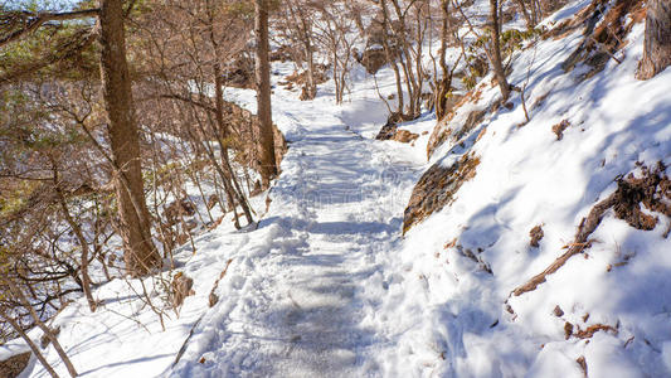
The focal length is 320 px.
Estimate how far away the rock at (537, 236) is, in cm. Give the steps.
Edges: (536, 225), (537, 247)
True span ≈ 17.6 cm
Span in pixels = sqrt((537 - 536)^2 + (247 - 225)^2) = 22 px
Depth = focal length * true span / span in pixels = 320 * 17.6 / 22 = 256.0 cm
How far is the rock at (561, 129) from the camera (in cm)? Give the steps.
Edges: (552, 132), (570, 122)
True span ≈ 19.5 cm
Span in pixels = sqrt((570 - 552)^2 + (132 - 122)^2) = 21 px
Depth = focal length * true span / span in pixels = 320 * 19.5 / 21 = 297.1 cm
